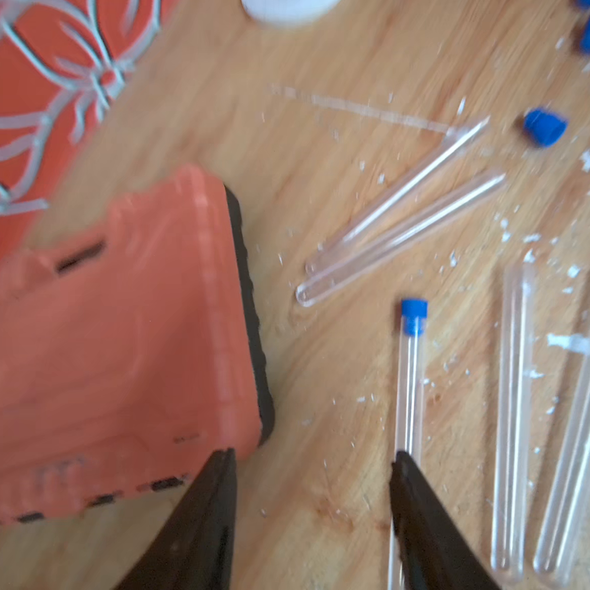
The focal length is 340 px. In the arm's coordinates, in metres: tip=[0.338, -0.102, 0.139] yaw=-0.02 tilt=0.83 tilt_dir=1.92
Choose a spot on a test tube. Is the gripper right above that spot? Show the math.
Test tube: pixel (410, 381)
Going straight down, the gripper lands at: (395, 423)
Offset right in the image: about 0.012 m
Offset up in the image: about 0.023 m
Image right, in the arm's axes = (cos(yaw), sin(yaw)) = (cos(-0.02), sin(-0.02)) = (1.000, -0.020)
Image up, in the arm's axes = (-sin(yaw), cos(yaw)) = (0.020, 1.000)
Move = offset right * image right + offset up * image up = 0.012 * (1.000, -0.020) + 0.023 * (0.020, 1.000) = (0.012, 0.023) m
New position = tip + move = (0.338, -0.102) + (0.012, 0.023) = (0.350, -0.079) m
Length of the move = sqrt(0.012^2 + 0.023^2) = 0.026 m
Lined up (within 0.02 m)? 0.026 >= 0.02, so no
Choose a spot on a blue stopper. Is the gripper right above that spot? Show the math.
Blue stopper: pixel (413, 315)
Going straight down, the gripper lands at: (395, 423)
Offset right in the image: about 0.017 m
Offset up in the image: about 0.058 m
Image right, in the arm's axes = (cos(yaw), sin(yaw)) = (cos(-0.02), sin(-0.02)) = (1.000, -0.020)
Image up, in the arm's axes = (-sin(yaw), cos(yaw)) = (0.020, 1.000)
Move = offset right * image right + offset up * image up = 0.017 * (1.000, -0.020) + 0.058 * (0.020, 1.000) = (0.018, 0.058) m
New position = tip + move = (0.338, -0.102) + (0.018, 0.058) = (0.356, -0.044) m
Length of the move = sqrt(0.018^2 + 0.058^2) = 0.061 m
Lined up (within 0.02 m)? 0.061 >= 0.02, so no
